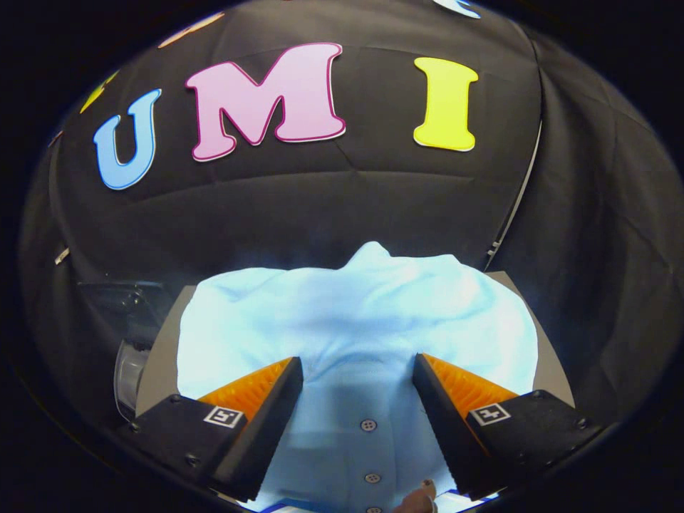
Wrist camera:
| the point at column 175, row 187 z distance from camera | 0.45 metres |
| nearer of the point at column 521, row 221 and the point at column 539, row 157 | the point at column 539, row 157 |
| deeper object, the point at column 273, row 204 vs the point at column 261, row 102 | the point at column 273, row 204 |
